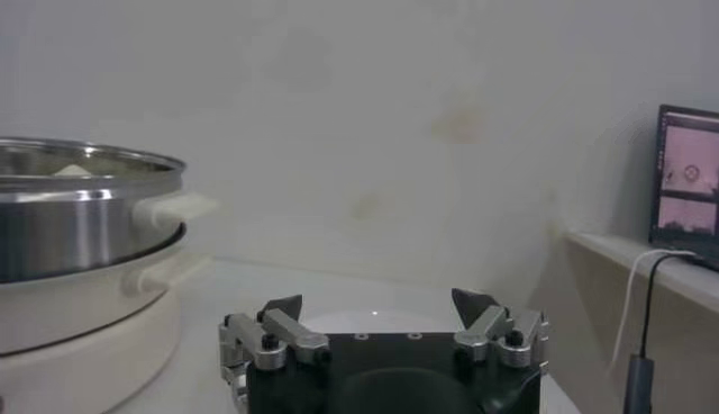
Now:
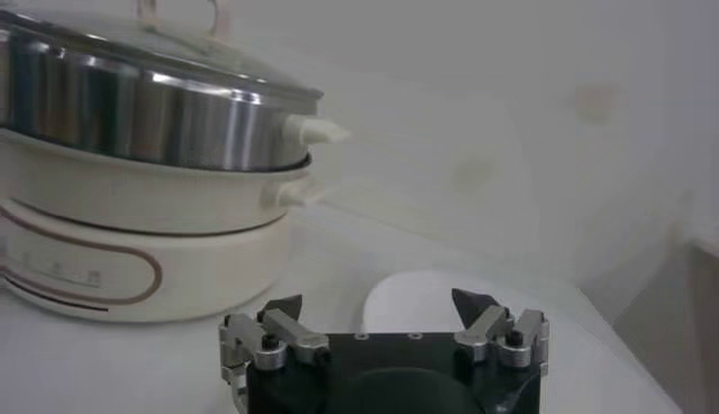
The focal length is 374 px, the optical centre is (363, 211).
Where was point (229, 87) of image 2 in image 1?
[72, 190]
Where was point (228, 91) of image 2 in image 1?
[72, 194]
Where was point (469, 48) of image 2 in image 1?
[346, 95]
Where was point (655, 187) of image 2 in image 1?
[527, 194]
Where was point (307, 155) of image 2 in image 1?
[180, 227]
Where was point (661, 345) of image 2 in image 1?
[563, 331]
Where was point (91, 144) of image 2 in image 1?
out of view
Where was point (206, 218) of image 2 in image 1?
[69, 320]
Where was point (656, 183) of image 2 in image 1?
[528, 191]
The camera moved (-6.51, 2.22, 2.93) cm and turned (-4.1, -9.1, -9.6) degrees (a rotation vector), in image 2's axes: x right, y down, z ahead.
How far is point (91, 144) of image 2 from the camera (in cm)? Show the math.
Same point in image 1: out of view, so can't triangulate
Depth by eye ≈ 24.6 cm
